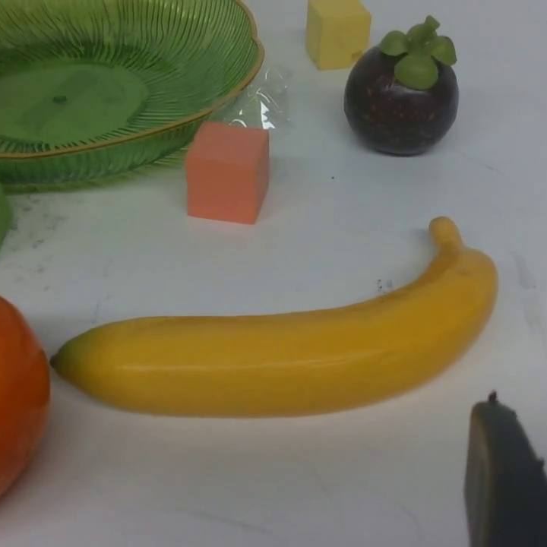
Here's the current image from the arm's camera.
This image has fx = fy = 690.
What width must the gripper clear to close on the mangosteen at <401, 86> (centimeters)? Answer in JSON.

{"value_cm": 7}

